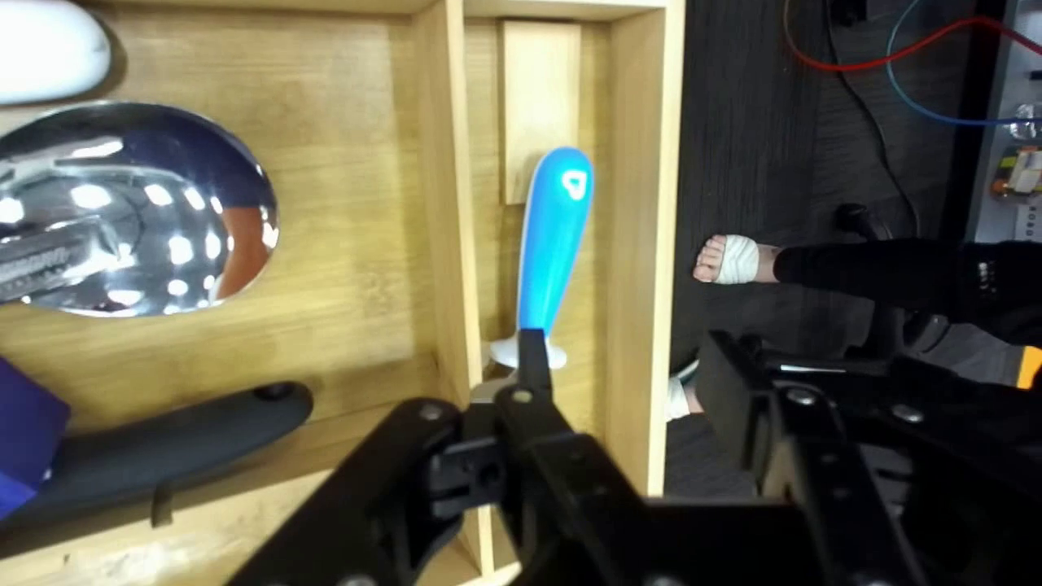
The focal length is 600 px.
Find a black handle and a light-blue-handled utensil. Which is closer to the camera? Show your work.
Black handle: pixel (187, 435), depth ~ 18.1 cm
Light-blue-handled utensil: pixel (554, 236), depth ~ 22.6 cm
Comparison: 18.1 < 22.6
Answer: black handle
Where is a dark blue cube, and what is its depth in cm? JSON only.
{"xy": [28, 439], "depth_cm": 15.8}
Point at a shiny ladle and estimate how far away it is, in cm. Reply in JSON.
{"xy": [146, 212], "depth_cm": 16.6}
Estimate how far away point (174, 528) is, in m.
0.18
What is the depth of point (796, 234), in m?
1.36
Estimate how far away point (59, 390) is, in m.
0.19
